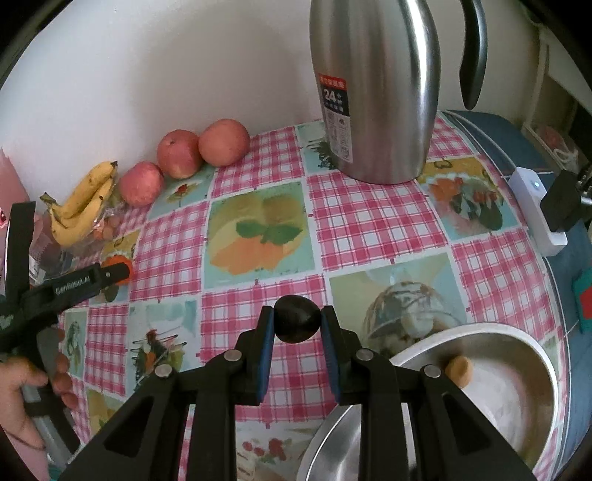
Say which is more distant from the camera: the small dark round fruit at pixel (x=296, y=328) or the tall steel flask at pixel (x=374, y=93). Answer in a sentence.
Between the tall steel flask at pixel (x=374, y=93) and the small dark round fruit at pixel (x=296, y=328), the one that lies farther from the camera is the tall steel flask.

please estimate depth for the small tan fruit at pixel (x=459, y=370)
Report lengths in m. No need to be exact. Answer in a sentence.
The distance from the camera to the small tan fruit at pixel (x=459, y=370) is 0.12 m.

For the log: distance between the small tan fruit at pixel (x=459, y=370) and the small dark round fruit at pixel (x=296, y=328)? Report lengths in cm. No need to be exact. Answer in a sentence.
The vector from the small tan fruit at pixel (x=459, y=370) to the small dark round fruit at pixel (x=296, y=328) has a length of 13 cm.

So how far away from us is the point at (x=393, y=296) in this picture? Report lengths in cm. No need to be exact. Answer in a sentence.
From the lens, the point at (x=393, y=296) is about 17 cm away.

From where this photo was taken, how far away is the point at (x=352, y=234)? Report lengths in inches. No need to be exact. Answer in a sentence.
Along the camera's viewing axis, the point at (x=352, y=234) is 8 in out.

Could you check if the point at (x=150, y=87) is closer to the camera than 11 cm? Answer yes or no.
No.

